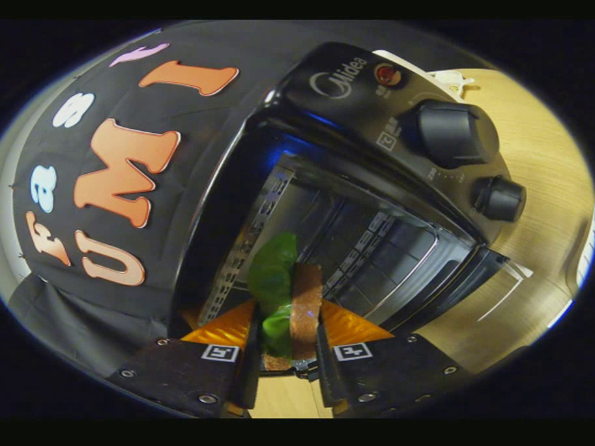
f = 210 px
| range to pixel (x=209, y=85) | 331 mm |
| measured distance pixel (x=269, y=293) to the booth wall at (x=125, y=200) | 500 mm |
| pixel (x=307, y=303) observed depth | 100 mm |
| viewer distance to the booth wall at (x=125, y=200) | 389 mm |
